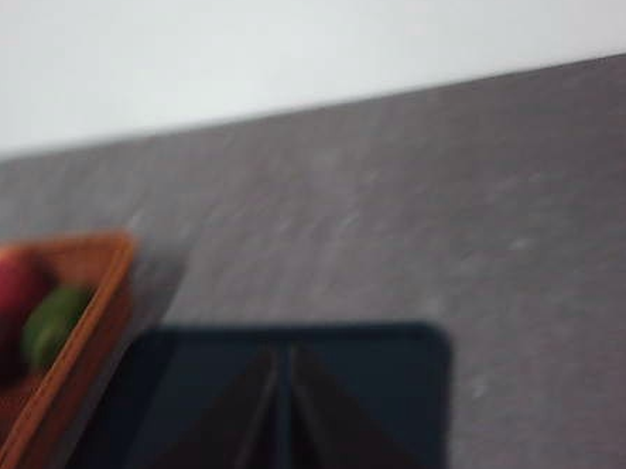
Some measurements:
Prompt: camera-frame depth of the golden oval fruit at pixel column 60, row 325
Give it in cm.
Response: Its depth is about 51.8 cm.

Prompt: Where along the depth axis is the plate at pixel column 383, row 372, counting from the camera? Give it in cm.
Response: 44.5 cm or so.

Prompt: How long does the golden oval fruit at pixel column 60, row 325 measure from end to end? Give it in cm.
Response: I make the golden oval fruit at pixel column 60, row 325 about 6.9 cm.

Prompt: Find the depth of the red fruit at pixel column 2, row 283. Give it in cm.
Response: 57.0 cm, roughly.

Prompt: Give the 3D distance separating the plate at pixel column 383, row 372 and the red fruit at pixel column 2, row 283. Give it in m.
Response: Estimated: 0.347 m.

